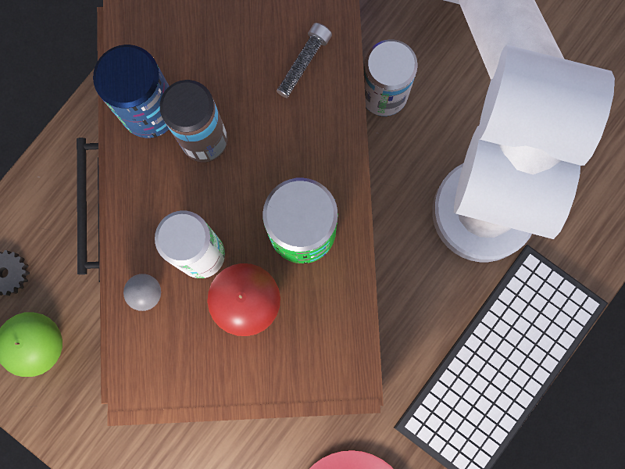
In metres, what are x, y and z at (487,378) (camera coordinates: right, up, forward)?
(0.227, -0.188, 1.096)

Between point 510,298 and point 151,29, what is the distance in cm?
56.8

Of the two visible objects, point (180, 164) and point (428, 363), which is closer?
point (180, 164)

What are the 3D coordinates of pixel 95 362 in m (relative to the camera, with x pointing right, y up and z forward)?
(-0.288, -0.170, 1.121)

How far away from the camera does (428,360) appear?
1.117 m

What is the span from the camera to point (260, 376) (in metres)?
0.913

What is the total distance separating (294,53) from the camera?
0.967 m

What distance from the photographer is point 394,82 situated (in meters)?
1.048

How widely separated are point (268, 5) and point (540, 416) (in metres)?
1.273

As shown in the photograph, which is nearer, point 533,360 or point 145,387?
point 145,387

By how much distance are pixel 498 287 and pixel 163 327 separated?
455 mm

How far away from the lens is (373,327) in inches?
36.21

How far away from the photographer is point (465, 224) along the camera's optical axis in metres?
1.098

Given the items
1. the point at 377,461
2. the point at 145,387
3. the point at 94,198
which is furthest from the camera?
the point at 94,198

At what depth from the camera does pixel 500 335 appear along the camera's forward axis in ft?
3.632

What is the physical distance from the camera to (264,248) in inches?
36.76

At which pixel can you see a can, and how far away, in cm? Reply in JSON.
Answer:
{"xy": [189, 244], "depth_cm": 80.0}

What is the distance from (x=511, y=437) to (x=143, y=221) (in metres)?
0.544
